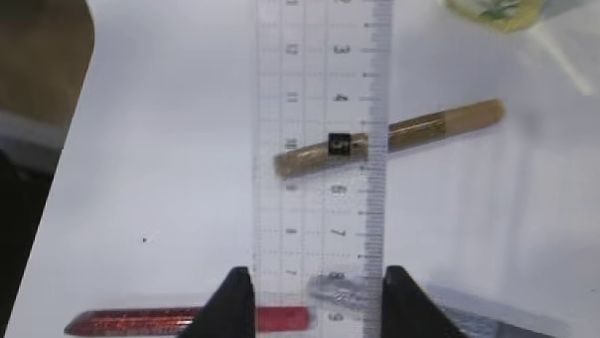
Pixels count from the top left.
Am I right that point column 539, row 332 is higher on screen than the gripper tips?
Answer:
no
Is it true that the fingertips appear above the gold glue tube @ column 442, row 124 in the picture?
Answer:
no
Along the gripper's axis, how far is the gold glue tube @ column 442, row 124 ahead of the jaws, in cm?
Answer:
15.7 centimetres
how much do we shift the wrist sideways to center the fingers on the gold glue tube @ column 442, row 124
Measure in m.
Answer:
right by 0.074 metres
